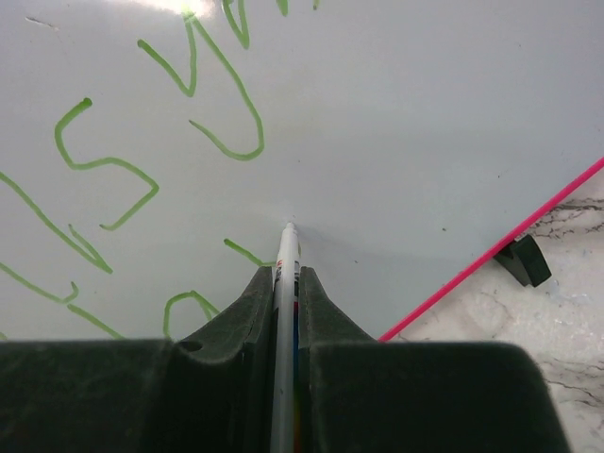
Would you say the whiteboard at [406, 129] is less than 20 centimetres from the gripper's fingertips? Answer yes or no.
Yes.
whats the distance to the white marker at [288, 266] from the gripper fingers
About 0.006 metres from the white marker at [288, 266].
